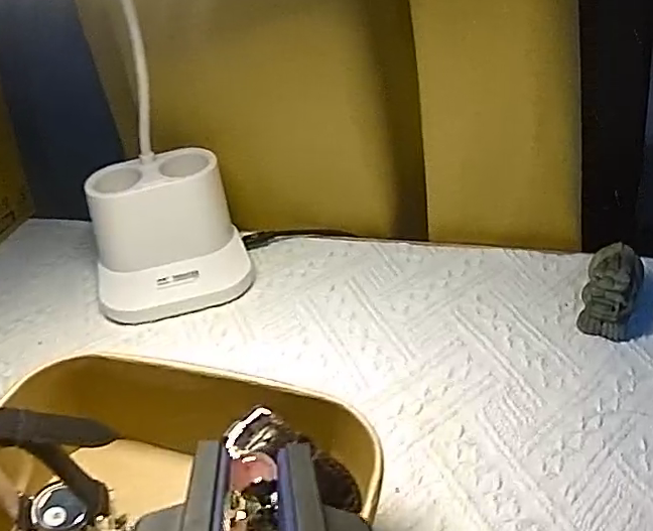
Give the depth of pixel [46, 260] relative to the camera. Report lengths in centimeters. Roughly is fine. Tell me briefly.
Close to 45 centimeters.
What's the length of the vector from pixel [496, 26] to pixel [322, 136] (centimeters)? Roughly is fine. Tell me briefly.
I get 14 centimeters.
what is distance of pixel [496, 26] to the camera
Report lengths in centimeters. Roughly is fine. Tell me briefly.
That's 32 centimeters.
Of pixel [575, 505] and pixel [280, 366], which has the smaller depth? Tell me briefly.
That would be pixel [575, 505].
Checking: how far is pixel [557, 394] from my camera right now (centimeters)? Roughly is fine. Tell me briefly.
Depth: 29 centimeters.
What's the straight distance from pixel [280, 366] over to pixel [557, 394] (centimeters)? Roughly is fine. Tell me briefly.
The distance is about 15 centimeters.
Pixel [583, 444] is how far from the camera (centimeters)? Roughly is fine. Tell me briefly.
It's roughly 26 centimeters from the lens.
